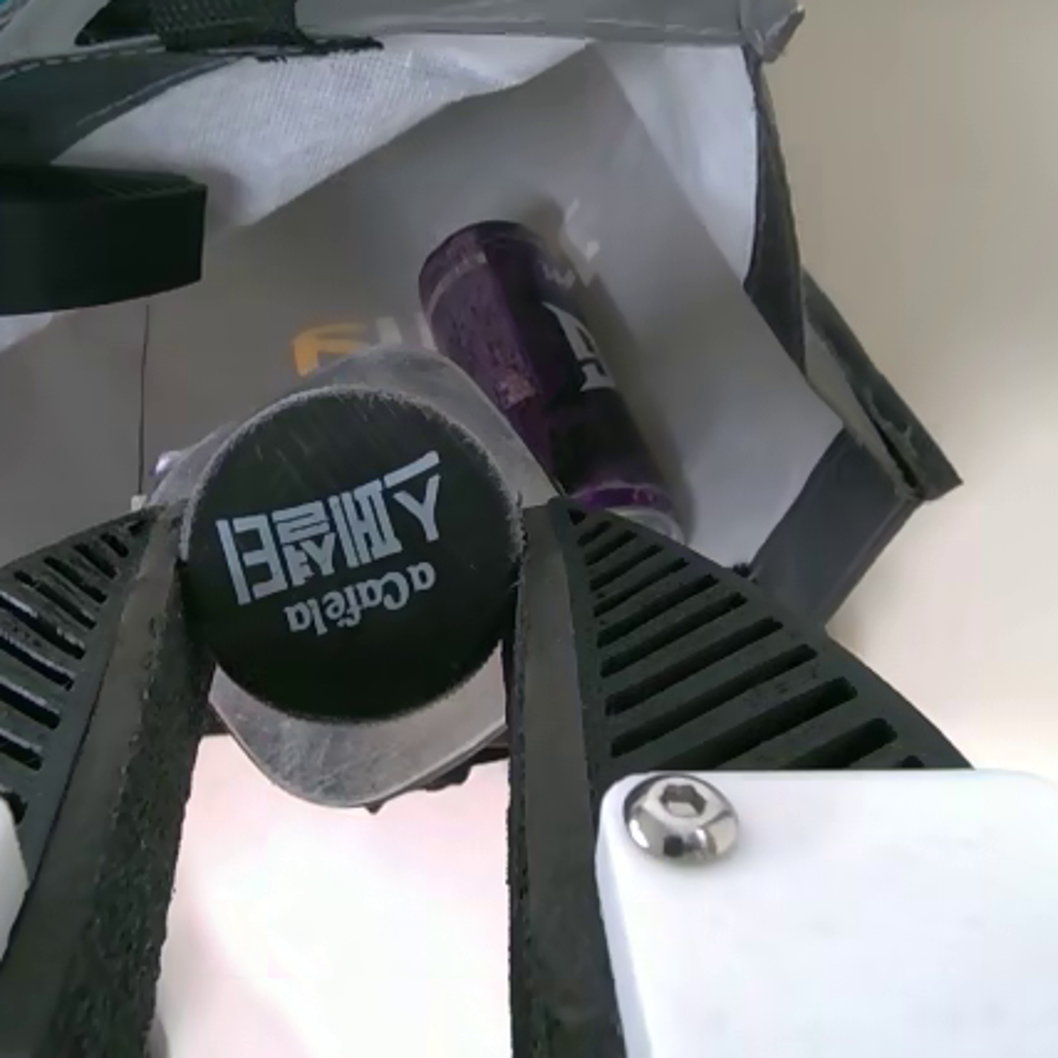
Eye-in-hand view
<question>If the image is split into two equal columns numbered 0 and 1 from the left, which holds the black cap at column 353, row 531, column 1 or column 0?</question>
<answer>column 0</answer>
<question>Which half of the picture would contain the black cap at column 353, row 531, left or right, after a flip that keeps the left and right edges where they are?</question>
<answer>left</answer>
